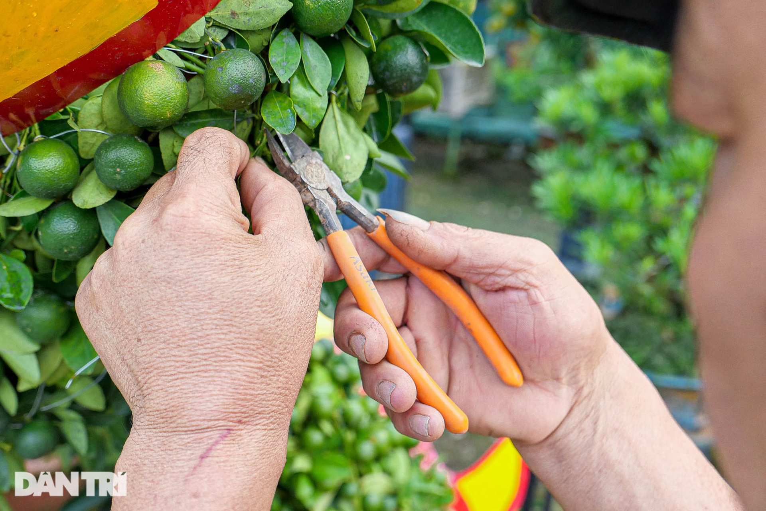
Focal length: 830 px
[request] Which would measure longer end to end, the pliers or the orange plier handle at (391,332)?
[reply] bigger is the pliers
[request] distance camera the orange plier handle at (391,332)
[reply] It's about 16.4 in away.
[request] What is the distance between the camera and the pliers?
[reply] Estimated at 16.2 in.
